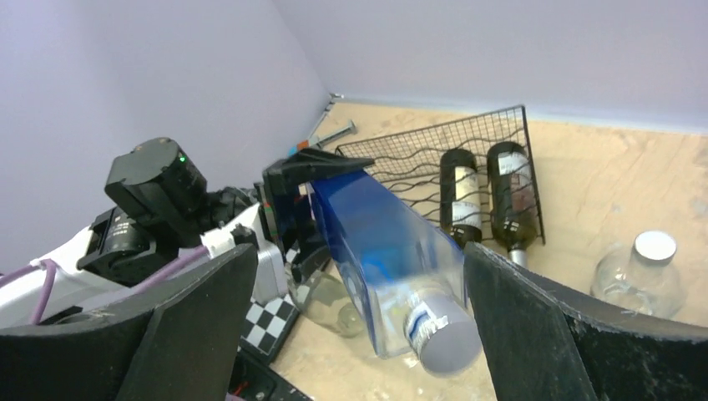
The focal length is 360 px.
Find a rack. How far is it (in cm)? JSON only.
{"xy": [407, 152], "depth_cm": 88.2}
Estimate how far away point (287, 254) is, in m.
0.347
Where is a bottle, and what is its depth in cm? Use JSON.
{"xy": [512, 200], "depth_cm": 61.4}
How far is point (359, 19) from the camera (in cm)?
83.8
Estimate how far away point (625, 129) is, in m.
0.683
